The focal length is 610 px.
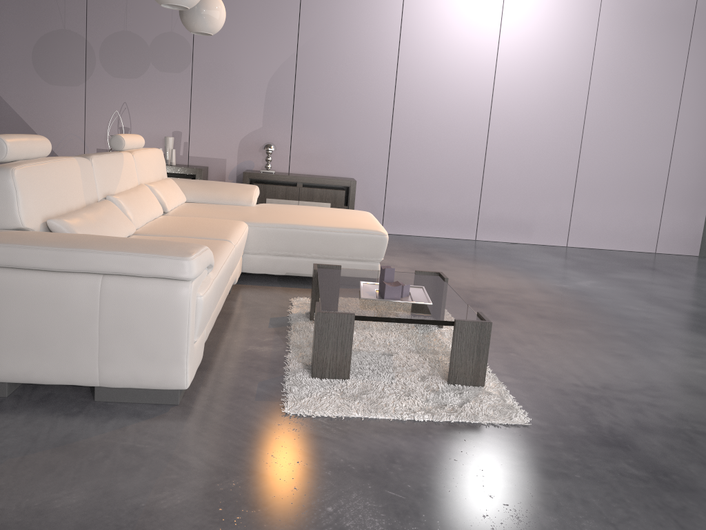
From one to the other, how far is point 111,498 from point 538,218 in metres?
5.60

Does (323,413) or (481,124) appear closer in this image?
(323,413)

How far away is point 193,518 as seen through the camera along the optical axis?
1.51 m

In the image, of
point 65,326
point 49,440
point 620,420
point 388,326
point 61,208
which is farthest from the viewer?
point 388,326

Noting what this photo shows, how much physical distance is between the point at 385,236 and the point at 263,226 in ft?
2.53

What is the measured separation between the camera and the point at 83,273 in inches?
78.8

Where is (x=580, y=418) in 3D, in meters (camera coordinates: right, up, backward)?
(0.85, -0.68, -2.27)

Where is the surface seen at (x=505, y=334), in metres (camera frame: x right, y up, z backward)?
(0.81, -0.53, -3.24)

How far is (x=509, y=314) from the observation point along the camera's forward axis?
12.0 ft

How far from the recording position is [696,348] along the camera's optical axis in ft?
10.8

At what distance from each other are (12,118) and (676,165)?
22.1 feet

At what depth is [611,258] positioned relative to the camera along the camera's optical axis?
6.03 metres

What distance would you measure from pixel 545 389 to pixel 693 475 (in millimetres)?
672

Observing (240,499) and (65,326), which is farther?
(65,326)

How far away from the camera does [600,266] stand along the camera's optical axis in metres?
5.51

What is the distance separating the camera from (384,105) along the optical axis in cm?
613

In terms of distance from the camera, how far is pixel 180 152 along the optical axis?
605 centimetres

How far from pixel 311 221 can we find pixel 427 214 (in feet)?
8.70

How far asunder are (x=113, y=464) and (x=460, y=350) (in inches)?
52.4

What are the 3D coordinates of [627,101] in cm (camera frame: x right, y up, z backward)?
(284, 138, -632)

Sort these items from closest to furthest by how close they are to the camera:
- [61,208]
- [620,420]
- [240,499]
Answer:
[240,499], [620,420], [61,208]

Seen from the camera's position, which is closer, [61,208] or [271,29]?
[61,208]

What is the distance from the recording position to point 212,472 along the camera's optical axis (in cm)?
171
